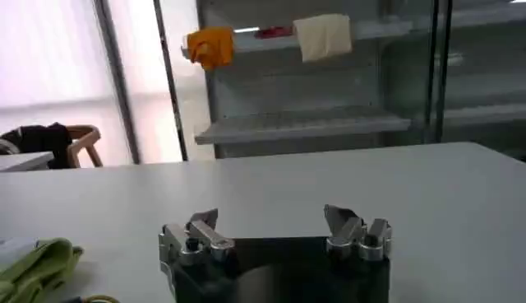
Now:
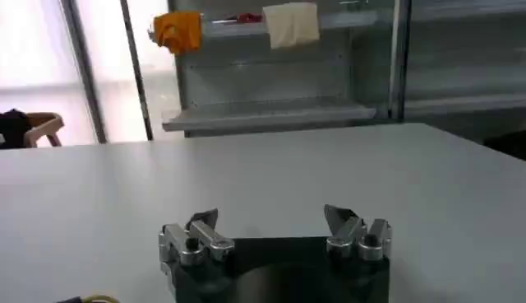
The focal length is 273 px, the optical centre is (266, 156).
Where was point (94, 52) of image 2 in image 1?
[128, 67]
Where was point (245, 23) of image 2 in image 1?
[276, 37]
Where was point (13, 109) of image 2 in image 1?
[56, 123]
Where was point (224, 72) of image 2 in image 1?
[253, 84]
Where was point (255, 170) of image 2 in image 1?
[304, 197]
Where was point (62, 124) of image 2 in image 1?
[99, 137]
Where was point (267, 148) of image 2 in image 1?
[311, 171]
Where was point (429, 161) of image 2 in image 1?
[493, 191]
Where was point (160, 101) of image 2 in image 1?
[192, 114]
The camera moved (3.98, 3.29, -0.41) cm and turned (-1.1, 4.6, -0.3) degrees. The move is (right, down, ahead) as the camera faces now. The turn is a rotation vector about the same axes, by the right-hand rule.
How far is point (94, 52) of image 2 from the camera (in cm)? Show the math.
Match in image 1: (128, 67)
Lens distortion: small
Corrected for the turn = (128, 67) rotated by (1.1, -4.6, 0.3) degrees = (99, 56)
Disparity in x = 99 - 94 = 5 px, too small to triangulate
Estimated depth ~ 168.5 cm
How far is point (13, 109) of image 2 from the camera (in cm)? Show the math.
Match in image 1: (56, 123)
Lens distortion: small
Corrected for the turn = (56, 123) rotated by (1.1, -4.6, 0.3) degrees = (18, 114)
Disparity in x = 18 - 13 = 5 px, too small to triangulate
Estimated depth ~ 163.0 cm
